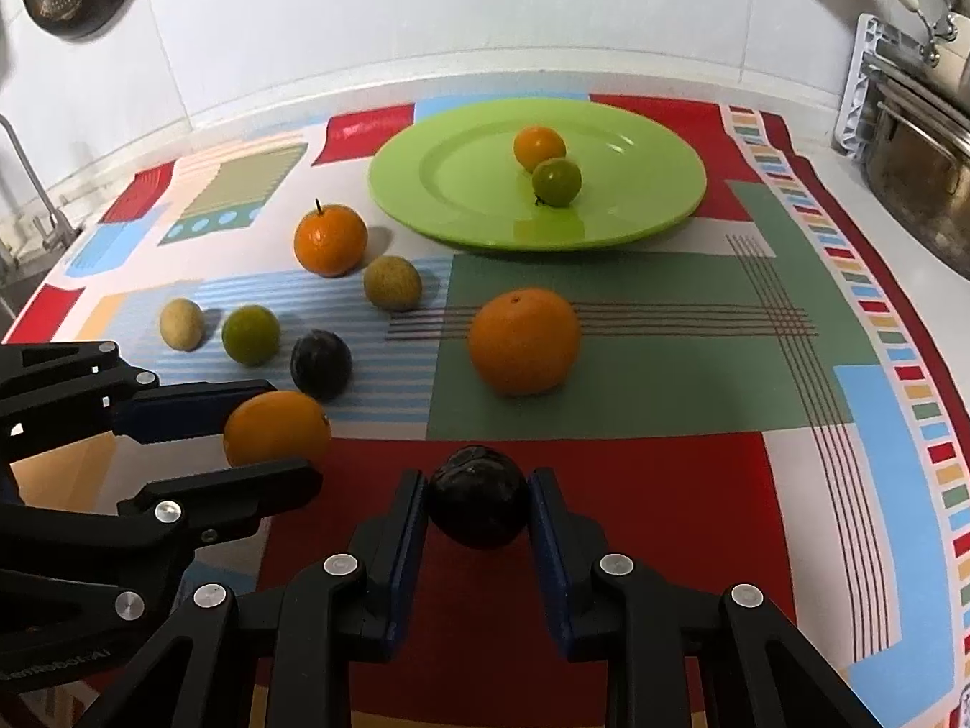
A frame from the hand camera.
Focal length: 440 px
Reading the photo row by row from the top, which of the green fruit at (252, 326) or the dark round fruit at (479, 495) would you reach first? the green fruit
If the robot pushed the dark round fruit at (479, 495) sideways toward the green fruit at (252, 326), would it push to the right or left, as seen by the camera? left
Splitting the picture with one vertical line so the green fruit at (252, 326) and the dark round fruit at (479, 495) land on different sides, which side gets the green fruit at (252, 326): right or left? left
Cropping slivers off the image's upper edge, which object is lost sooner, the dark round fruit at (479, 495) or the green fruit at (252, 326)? the green fruit
